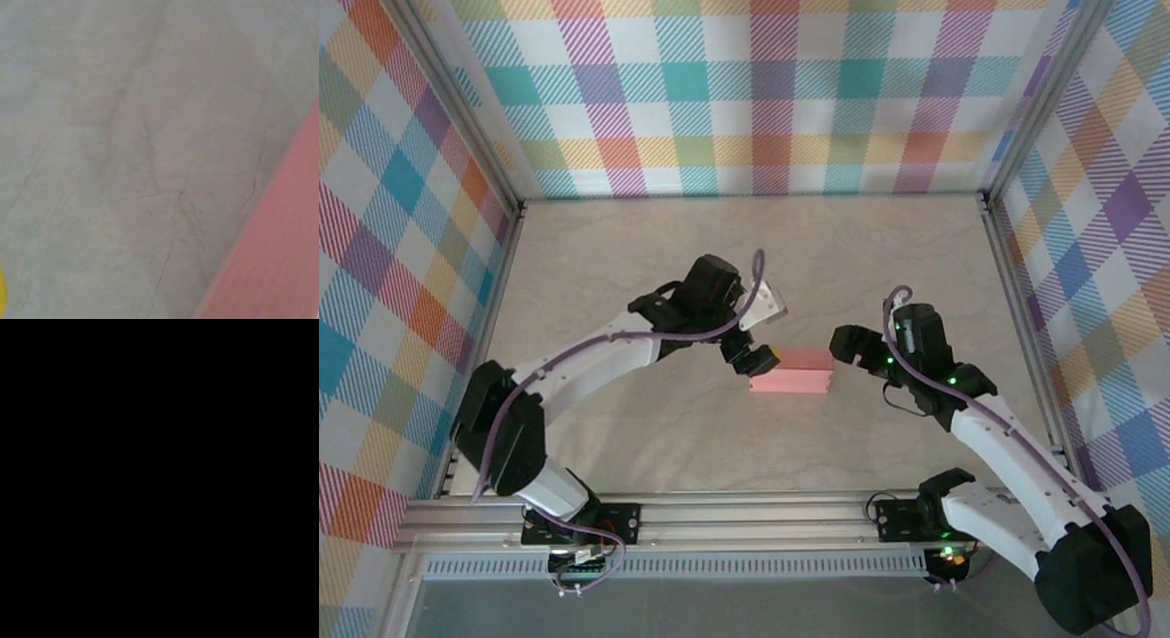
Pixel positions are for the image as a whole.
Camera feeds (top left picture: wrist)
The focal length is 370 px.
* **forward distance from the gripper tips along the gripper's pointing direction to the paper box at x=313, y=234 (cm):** 5.7
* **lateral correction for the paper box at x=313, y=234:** right
